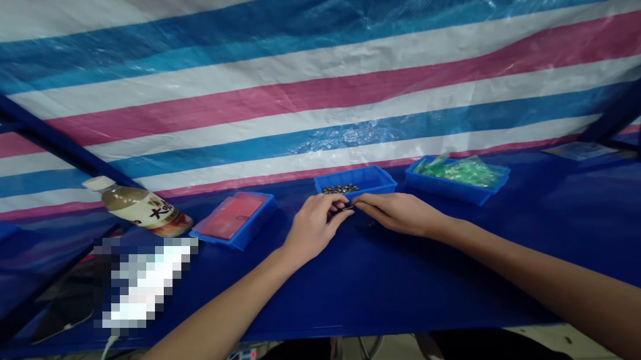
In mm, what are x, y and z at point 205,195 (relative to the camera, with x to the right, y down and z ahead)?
(-345, 64, 548)

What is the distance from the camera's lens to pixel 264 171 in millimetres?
524

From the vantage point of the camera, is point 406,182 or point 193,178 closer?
point 406,182

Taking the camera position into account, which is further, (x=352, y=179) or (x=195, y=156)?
(x=195, y=156)

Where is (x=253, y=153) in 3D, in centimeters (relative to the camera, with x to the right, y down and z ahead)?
(-18.0, -9.0, 50.7)

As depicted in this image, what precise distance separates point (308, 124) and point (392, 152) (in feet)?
0.760

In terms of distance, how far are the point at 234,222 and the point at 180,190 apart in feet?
1.070

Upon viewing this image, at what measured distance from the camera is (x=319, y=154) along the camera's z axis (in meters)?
0.493

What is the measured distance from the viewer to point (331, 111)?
452 mm

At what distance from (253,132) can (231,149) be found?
3.25 inches

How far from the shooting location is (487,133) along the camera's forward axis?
446 millimetres

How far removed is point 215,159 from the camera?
0.500 meters

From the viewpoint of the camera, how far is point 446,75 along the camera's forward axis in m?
0.383

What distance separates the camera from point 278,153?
50.8 cm

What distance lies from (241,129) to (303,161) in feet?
0.576

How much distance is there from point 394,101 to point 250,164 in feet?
1.334

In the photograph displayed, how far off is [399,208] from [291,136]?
36.7cm

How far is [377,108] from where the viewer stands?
1.471ft

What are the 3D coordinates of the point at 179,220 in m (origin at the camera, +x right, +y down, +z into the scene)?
(-0.295, 0.114, 0.376)

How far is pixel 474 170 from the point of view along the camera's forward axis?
0.330 meters
